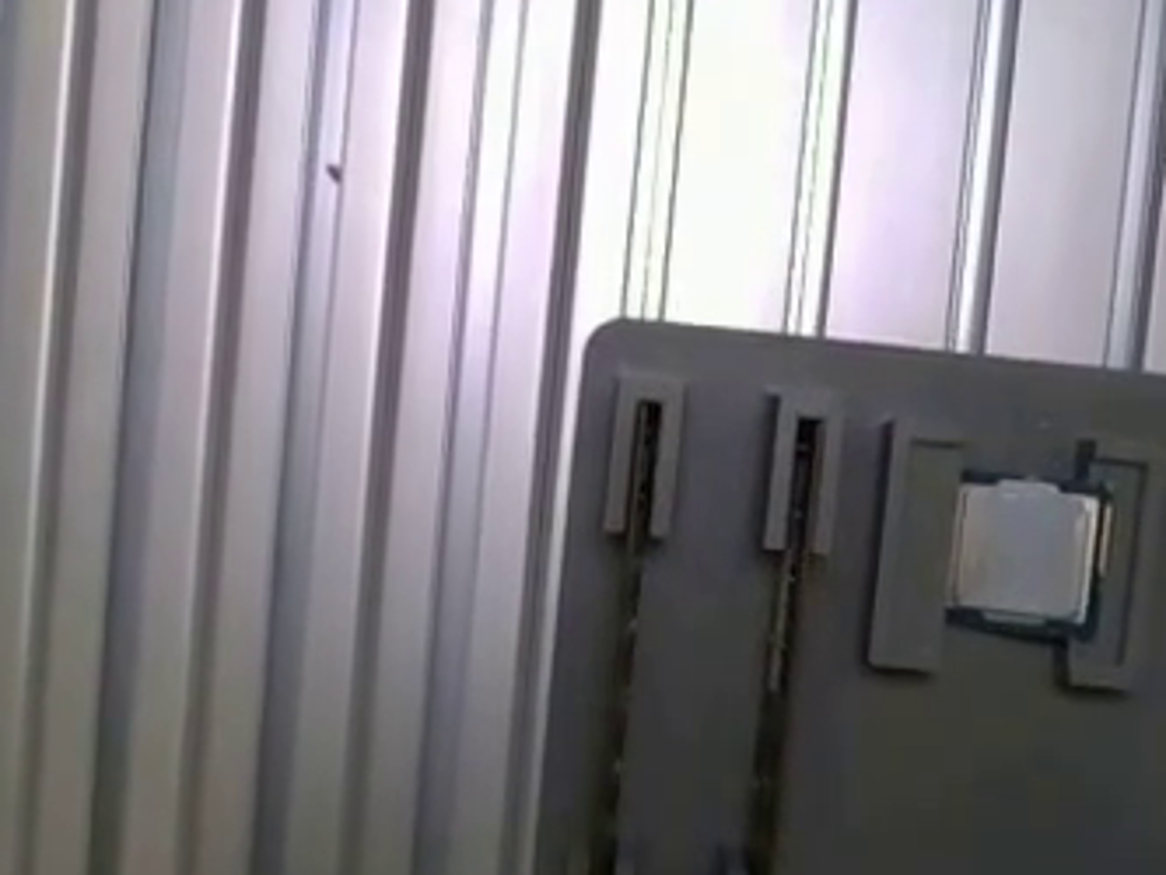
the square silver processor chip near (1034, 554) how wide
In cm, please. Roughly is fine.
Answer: roughly 3 cm
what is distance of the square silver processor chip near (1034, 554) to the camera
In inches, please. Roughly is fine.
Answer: roughly 13 in
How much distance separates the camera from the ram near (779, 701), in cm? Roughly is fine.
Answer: roughly 33 cm
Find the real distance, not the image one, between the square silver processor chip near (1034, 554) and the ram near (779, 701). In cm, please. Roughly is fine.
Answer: roughly 7 cm
